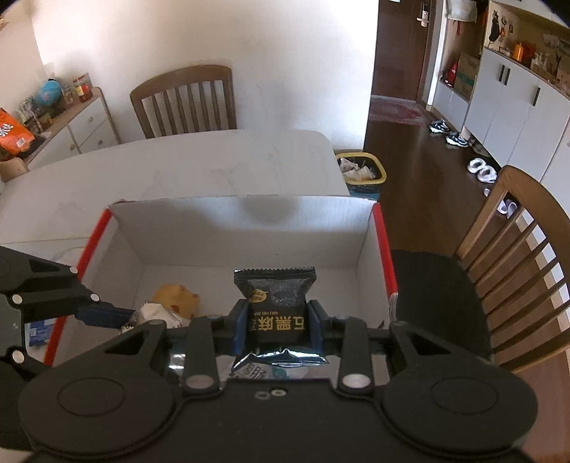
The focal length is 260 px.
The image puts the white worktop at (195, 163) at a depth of 18.2 inches.
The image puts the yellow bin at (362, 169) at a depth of 47.0 inches.
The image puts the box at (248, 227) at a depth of 10.3 inches.
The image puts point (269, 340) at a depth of 4.9 inches.
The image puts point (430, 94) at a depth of 85.3 inches.
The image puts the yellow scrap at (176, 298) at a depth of 9.5 inches.
